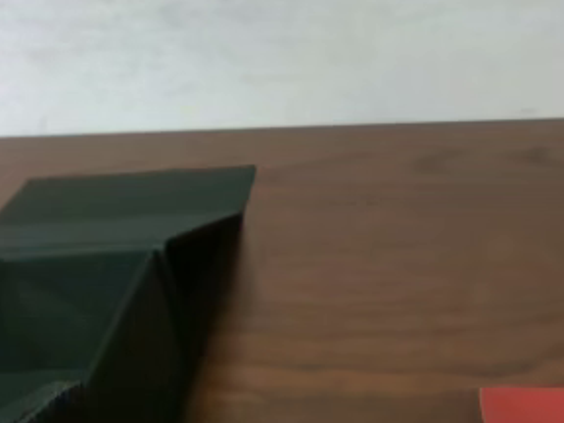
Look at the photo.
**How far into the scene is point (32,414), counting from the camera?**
8.4 cm

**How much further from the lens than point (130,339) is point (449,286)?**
10.5 cm

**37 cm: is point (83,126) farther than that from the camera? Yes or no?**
yes

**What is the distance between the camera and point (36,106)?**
66.1 cm

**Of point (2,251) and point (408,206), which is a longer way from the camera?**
point (408,206)

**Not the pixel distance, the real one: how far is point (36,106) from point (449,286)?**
45.9 cm

